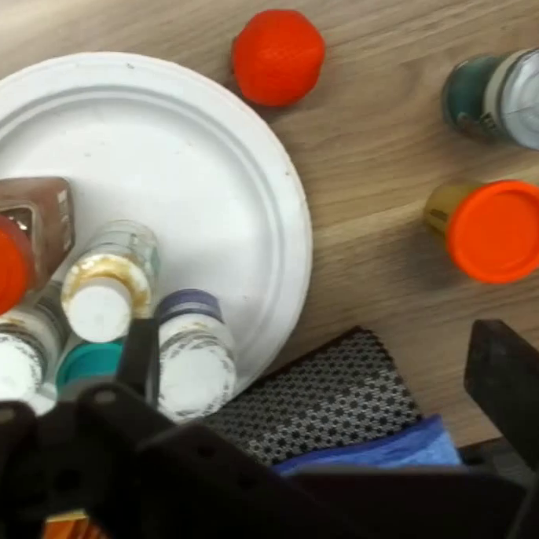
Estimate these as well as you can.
The white plate lies at roughly 32 cm from the camera.
The width of the orange plushie is 4 cm.
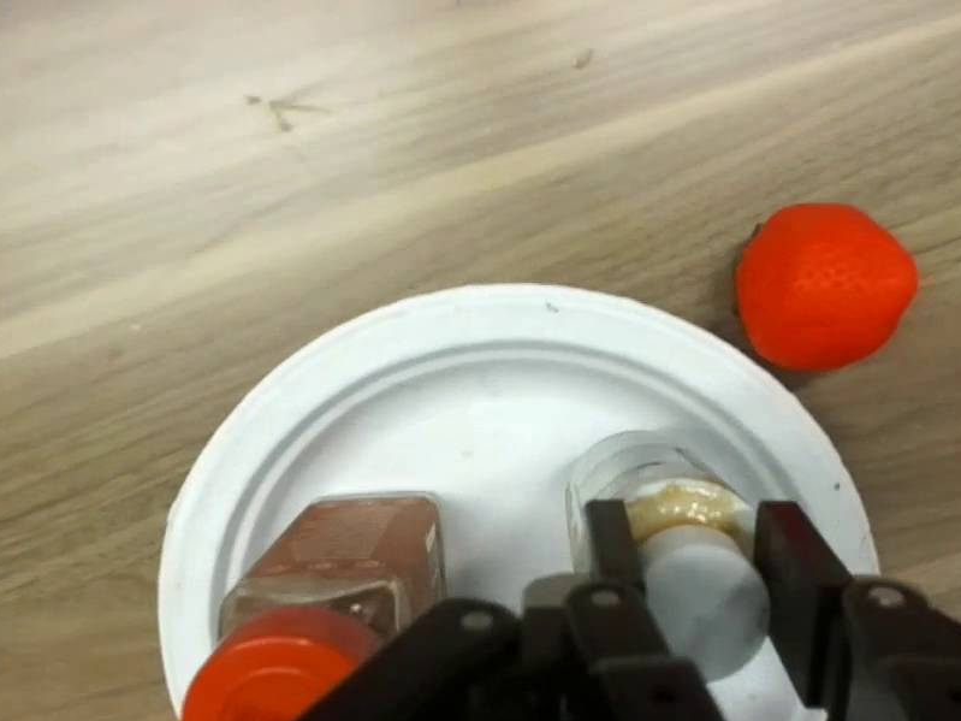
The toy lies at roughly 22 cm from the camera.
The width of the toy is 4 cm.
